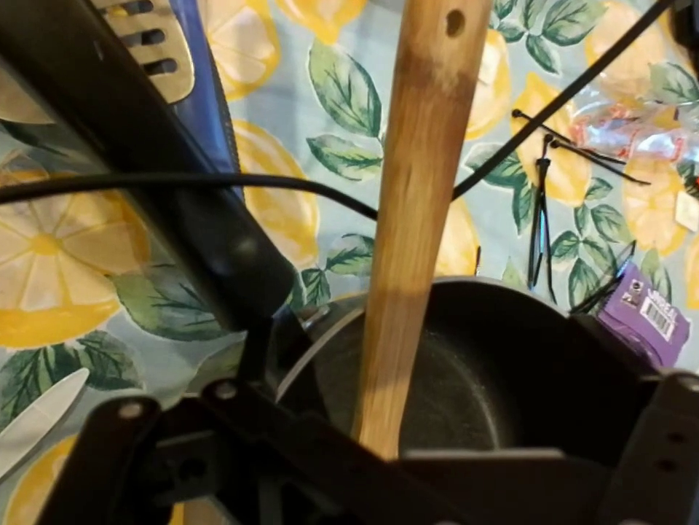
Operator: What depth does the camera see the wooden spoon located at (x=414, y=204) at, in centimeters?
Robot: 14.8 cm
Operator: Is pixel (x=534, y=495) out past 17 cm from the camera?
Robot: No
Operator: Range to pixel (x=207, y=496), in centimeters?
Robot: 11.8 cm
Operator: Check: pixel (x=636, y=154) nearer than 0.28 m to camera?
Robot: No
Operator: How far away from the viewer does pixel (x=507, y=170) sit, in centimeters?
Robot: 33.4 cm
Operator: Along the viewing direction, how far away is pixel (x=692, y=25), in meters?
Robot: 0.416 m
